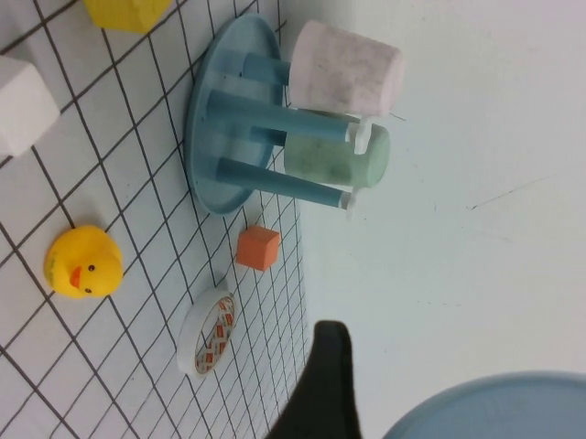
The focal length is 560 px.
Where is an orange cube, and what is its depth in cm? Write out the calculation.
Position in the image: (258, 247)
Endpoints: (237, 241), (277, 253)
Size in pixels = √((277 - 237)² + (253 - 241)²) = 42 px
Actual size ≈ 5.0 cm
Distance = focal length × actual size / size in pixels = 560 × 5.0 / 42 = 66.7 cm
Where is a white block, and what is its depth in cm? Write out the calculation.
Position in the image: (23, 106)
Endpoints: (30, 63), (30, 147)
Size in pixels = 147 - 63 = 84 px
Actual size ≈ 4.0 cm
Distance = focal length × actual size / size in pixels = 560 × 4.0 / 84 = 26.7 cm
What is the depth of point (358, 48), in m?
0.474
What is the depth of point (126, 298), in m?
0.442
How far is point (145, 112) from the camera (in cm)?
40.5
